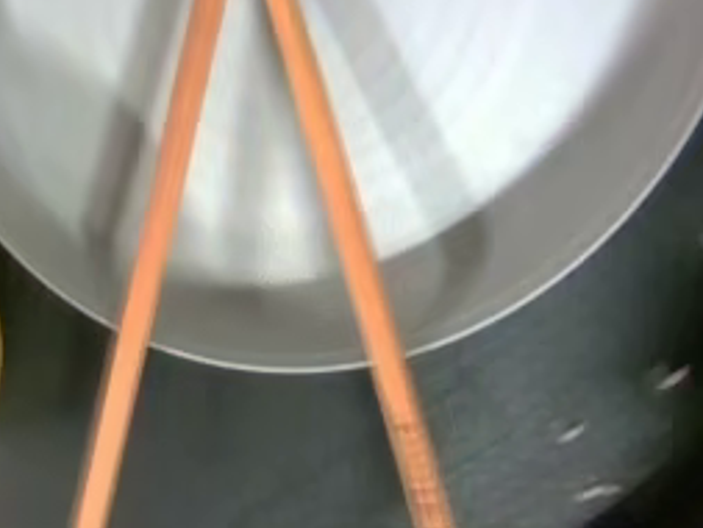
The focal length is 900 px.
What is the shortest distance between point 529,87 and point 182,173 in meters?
0.084

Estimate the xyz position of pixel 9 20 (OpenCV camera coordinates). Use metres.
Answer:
(-0.087, -0.063, 0.224)

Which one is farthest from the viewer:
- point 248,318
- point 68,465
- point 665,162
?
point 68,465

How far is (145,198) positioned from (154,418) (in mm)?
69

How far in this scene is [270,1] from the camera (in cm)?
21.3

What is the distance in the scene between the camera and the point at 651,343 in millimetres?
259

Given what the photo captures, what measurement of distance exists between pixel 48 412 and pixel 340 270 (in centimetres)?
10.0

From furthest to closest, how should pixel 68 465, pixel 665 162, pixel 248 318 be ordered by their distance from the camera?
pixel 68 465
pixel 248 318
pixel 665 162

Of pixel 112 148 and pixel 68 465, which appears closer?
pixel 112 148

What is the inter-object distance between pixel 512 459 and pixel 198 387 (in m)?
0.091

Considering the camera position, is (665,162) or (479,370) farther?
(479,370)

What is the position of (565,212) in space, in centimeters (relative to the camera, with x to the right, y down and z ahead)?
(4.8, -1.1, 23.4)

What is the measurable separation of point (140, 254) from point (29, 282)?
0.050 m

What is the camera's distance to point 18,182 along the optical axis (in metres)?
0.233

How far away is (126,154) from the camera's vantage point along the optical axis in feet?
0.776

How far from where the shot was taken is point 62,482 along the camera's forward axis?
0.272m

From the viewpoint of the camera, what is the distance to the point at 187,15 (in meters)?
0.226

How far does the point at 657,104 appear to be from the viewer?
0.225 meters

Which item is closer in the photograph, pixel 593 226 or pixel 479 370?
pixel 593 226

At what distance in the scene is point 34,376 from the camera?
10.24 inches

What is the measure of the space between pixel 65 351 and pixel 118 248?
0.039 m

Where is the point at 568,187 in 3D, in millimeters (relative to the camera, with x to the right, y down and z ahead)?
(49, -17, 235)

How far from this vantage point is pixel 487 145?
0.238 m
